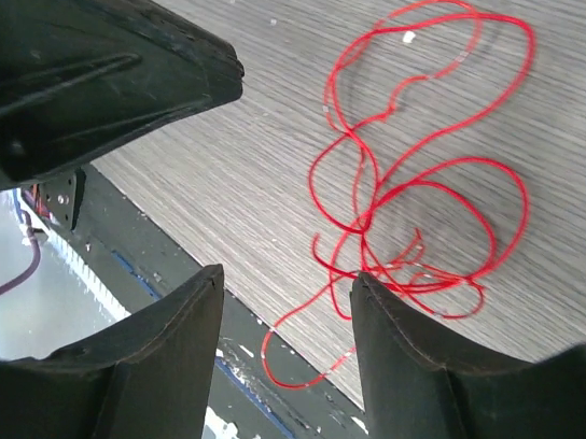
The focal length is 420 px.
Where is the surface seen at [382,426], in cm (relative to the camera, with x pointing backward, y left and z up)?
(-9.1, -2.0, -4.5)

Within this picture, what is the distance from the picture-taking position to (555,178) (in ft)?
0.536

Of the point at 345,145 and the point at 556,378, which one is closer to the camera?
the point at 556,378

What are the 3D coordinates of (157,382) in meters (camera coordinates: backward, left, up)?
(-0.075, 0.024, -0.029)

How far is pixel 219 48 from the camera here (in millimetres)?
139

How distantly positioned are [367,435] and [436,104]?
0.187 metres

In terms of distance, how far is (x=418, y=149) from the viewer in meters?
0.195

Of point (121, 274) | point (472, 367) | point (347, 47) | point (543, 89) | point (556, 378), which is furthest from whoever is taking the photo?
point (121, 274)

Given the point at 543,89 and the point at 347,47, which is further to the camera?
the point at 347,47

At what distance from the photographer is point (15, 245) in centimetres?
53.3

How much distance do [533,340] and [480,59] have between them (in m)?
0.121

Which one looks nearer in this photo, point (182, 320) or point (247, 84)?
point (182, 320)

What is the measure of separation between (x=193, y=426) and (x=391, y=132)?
0.153 metres

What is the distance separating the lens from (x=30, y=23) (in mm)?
109

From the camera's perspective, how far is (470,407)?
0.050m

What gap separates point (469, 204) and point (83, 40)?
6.21 inches

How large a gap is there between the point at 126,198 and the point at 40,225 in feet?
0.615

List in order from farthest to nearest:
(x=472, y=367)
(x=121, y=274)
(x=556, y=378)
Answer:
(x=121, y=274) → (x=472, y=367) → (x=556, y=378)

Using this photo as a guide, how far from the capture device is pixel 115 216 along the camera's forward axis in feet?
1.212

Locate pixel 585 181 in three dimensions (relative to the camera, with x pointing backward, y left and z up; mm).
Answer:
(-158, -110, 14)

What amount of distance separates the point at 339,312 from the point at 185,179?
0.479ft

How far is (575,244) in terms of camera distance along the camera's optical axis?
6.42 inches

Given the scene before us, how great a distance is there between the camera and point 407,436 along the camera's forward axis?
7.2 centimetres
